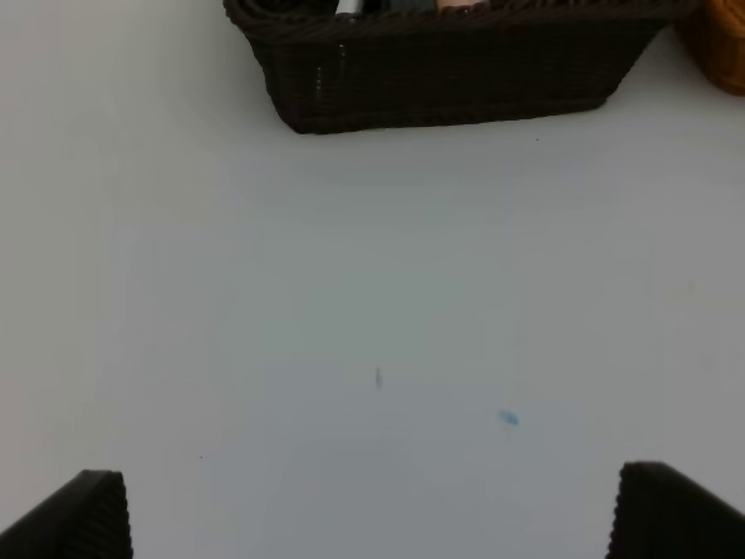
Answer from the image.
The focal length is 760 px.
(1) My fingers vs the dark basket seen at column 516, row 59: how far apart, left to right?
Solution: right by 0.106 meters
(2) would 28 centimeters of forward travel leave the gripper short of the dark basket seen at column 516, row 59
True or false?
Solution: true
